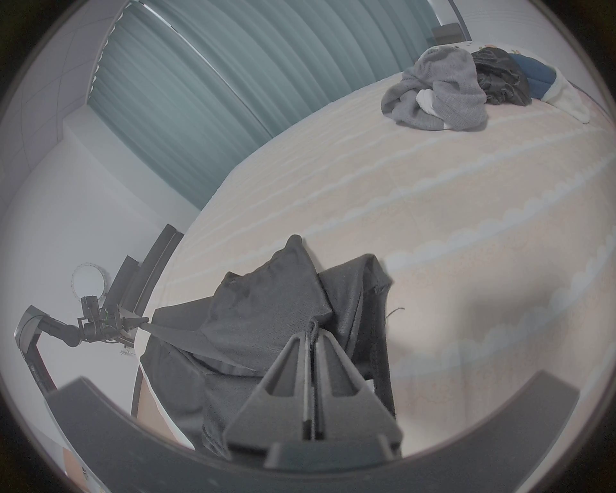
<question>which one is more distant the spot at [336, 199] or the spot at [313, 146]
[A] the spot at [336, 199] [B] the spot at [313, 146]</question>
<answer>B</answer>
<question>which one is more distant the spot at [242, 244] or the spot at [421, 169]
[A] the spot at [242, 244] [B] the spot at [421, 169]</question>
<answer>A</answer>
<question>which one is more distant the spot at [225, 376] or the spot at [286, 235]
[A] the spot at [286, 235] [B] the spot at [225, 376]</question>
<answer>A</answer>
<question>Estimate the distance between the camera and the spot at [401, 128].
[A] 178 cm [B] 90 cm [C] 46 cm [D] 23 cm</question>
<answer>D</answer>
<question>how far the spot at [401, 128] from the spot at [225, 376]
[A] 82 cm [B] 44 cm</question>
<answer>B</answer>
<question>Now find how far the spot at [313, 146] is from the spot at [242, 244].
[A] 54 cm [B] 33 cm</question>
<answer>B</answer>
